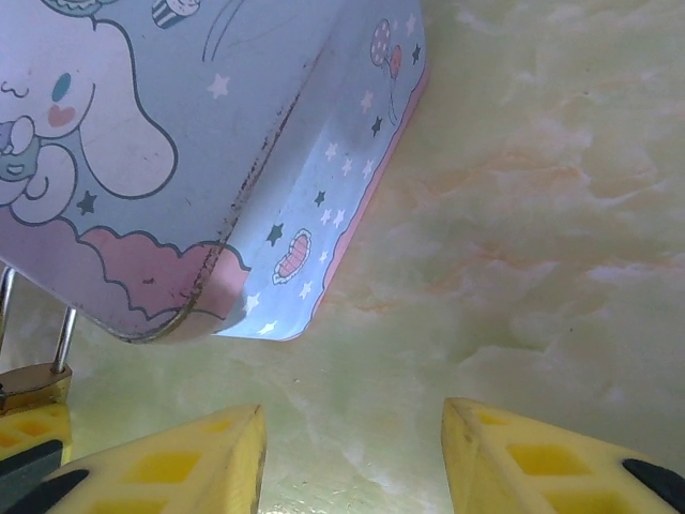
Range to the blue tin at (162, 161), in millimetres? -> approximately 93 mm
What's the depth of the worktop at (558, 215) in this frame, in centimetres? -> approximately 13.7 cm
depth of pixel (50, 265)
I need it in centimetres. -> approximately 9.6 cm
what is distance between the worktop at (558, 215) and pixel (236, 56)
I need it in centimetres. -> approximately 10.9 cm
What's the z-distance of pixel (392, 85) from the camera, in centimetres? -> approximately 12.7 cm
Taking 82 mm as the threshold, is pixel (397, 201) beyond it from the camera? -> yes
